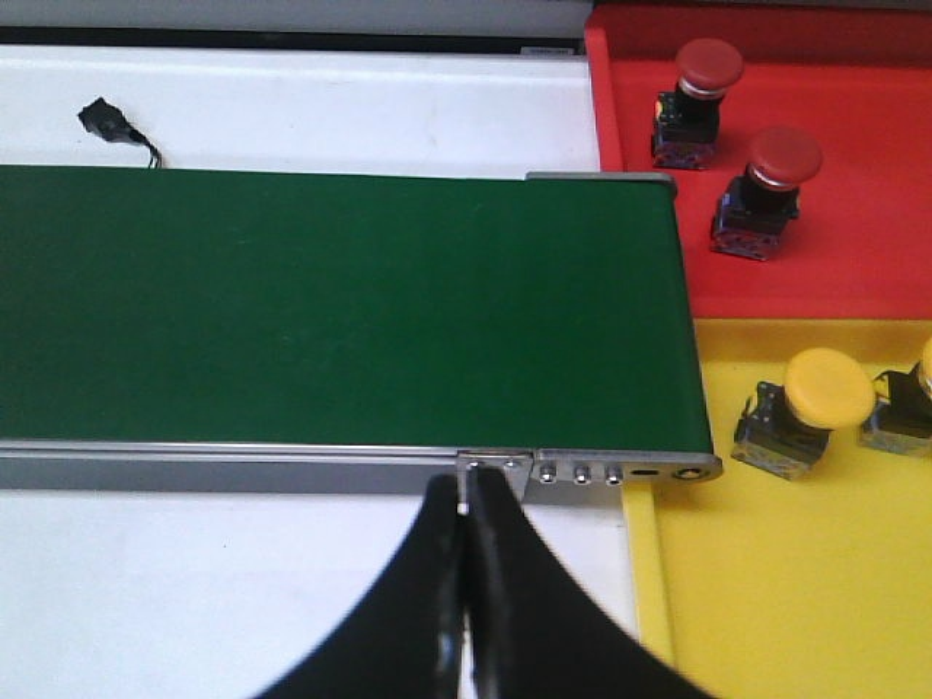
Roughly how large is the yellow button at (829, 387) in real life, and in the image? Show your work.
Actual size ~ 3.6 cm
Opposite edges: (787, 398), (869, 377)
Size in pixels = sqrt((869 - 787)**2 + (398 - 377)**2) = 85 px
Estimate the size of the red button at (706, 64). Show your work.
Actual size ~ 3.6 cm
Opposite edges: (677, 64), (743, 64)
Size in pixels = 743 - 677 = 66 px
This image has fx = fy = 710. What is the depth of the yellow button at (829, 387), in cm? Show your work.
Distance from the camera = focal length * actual size / size in pixels = 710 * 3.6 / 85 = 30.1 cm
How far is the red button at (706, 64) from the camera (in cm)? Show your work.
Distance from the camera = focal length * actual size / size in pixels = 710 * 3.6 / 66 = 38.7 cm
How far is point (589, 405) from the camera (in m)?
0.311
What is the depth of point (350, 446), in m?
0.304
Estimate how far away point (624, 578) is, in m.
0.341
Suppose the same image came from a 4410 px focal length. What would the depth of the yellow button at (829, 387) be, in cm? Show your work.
Distance from the camera = focal length * actual size / size in pixels = 4410 * 3.6 / 85 = 186.8 cm
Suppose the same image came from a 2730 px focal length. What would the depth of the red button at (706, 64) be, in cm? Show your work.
Distance from the camera = focal length * actual size / size in pixels = 2730 * 3.6 / 66 = 148.9 cm
